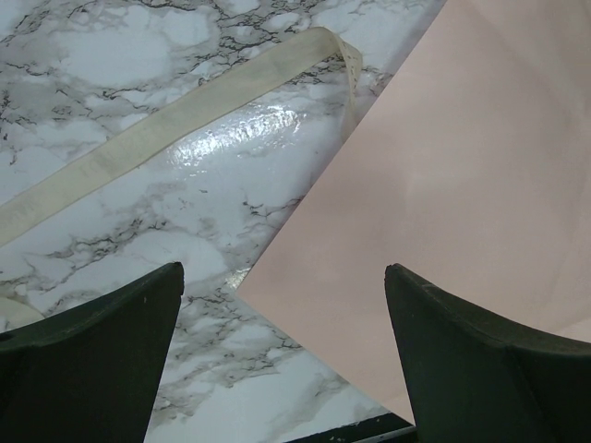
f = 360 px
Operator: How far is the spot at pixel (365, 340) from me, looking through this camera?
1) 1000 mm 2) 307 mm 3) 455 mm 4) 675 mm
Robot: 2)
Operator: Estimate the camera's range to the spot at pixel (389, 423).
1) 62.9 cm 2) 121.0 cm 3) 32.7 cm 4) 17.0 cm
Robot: 3)
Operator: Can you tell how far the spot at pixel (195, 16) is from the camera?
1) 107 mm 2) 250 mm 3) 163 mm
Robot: 2)
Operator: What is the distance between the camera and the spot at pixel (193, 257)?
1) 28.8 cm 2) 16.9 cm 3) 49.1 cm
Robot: 1)
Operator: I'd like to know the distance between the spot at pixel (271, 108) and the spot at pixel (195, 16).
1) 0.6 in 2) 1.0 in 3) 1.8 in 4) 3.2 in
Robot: 4)
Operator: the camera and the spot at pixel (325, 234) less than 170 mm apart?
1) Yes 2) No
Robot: 2)
